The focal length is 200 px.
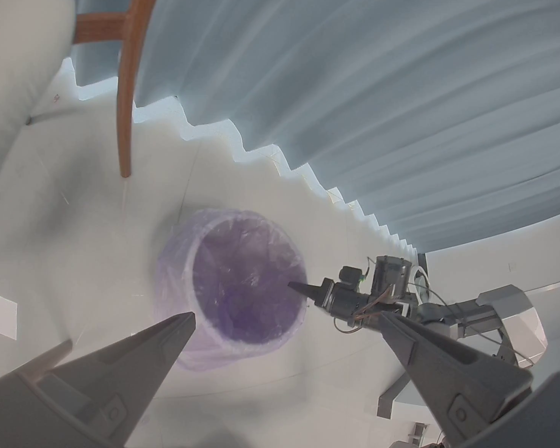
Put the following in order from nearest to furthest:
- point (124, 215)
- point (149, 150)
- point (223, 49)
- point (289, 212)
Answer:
point (223, 49)
point (124, 215)
point (149, 150)
point (289, 212)

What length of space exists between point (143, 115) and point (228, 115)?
0.851 feet

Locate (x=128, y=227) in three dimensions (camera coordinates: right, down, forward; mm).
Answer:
(-352, 10, 389)

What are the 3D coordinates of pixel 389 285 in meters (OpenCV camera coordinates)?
(0.153, 0.086, 0.246)

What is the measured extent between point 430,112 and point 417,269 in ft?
4.94

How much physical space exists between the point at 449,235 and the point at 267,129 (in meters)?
1.60

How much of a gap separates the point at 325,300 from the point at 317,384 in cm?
58.3

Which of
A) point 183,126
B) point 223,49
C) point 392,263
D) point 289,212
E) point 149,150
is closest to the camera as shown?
point 392,263

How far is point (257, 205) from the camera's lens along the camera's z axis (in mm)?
656

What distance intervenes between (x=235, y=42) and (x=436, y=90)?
50.0cm

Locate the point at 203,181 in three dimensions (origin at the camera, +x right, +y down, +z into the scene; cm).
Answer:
(-22.4, -12.4, 54.7)

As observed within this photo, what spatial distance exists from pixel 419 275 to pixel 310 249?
54.90 inches

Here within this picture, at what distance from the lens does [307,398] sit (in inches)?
22.19

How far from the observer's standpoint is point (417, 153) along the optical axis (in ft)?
1.86

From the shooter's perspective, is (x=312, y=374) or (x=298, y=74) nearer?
(x=298, y=74)

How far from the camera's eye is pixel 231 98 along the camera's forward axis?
0.49 meters

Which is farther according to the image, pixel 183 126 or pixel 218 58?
pixel 183 126

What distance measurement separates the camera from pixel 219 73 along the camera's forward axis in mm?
363

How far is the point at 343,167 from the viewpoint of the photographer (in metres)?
0.76

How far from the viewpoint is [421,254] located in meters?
1.74

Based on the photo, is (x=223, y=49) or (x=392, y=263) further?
(x=223, y=49)

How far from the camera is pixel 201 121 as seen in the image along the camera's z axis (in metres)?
0.52

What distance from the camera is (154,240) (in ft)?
1.39
